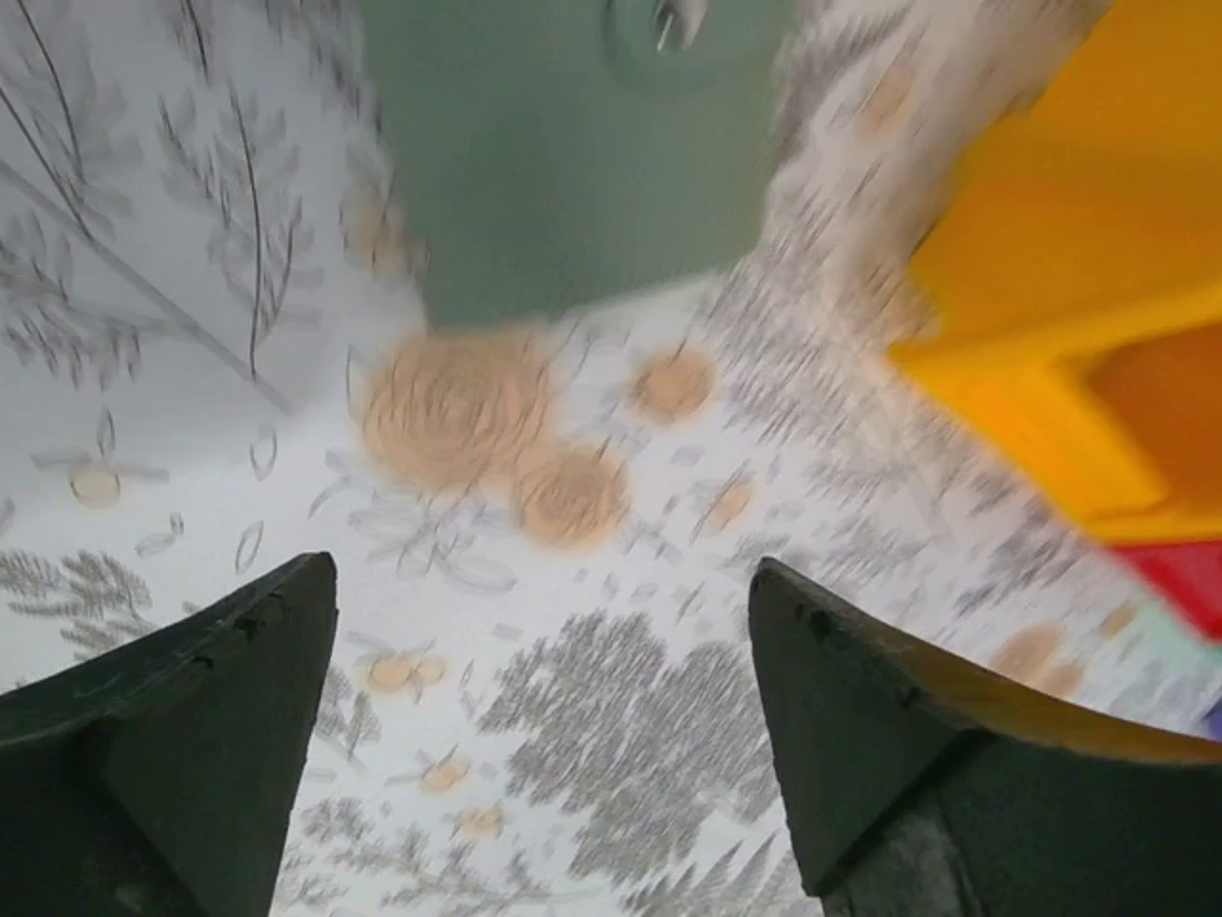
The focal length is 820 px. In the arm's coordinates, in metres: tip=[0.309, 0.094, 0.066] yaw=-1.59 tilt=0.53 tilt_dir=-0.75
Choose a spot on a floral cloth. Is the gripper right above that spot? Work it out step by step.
Floral cloth: at (102, 390)
Where the gripper would land: (455, 447)
Gap right in the image ≈ -0.070 m
Gap up in the image ≈ 0.025 m
Image right, in the arm's axes = (cos(yaw), sin(yaw)) = (cos(-1.59), sin(-1.59)) = (-0.019, -1.000)
Image up, in the arm's axes = (-sin(yaw), cos(yaw)) = (1.000, -0.019)
Move = gap right * image right + gap up * image up = -0.070 * (-0.019, -1.000) + 0.025 * (1.000, -0.019) = (0.026, 0.070) m
Goal = tip + move = (0.309, 0.094) + (0.026, 0.070) = (0.335, 0.164) m
Distance to move = sqrt(0.026^2 + 0.070^2) = 0.075 m
Lined up (within 0.02 m)? 0.075 >= 0.02, so no
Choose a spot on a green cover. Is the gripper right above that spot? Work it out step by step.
Green cover: at (581, 142)
Where the gripper would land: (455, 447)
Gap right in the image ≈ 0.026 m
Gap up in the image ≈ 0.068 m
Image right, in the arm's axes = (cos(yaw), sin(yaw)) = (cos(-1.59), sin(-1.59)) = (-0.019, -1.000)
Image up, in the arm's axes = (-sin(yaw), cos(yaw)) = (1.000, -0.019)
Move = gap right * image right + gap up * image up = 0.026 * (-0.019, -1.000) + 0.068 * (1.000, -0.019) = (0.068, -0.027) m
Goal = tip + move = (0.309, 0.094) + (0.068, -0.027) = (0.377, 0.067) m
Distance to move = sqrt(0.068^2 + (-0.027)^2) = 0.073 m
Lined up (within 0.02 m)? 0.073 >= 0.02, so no
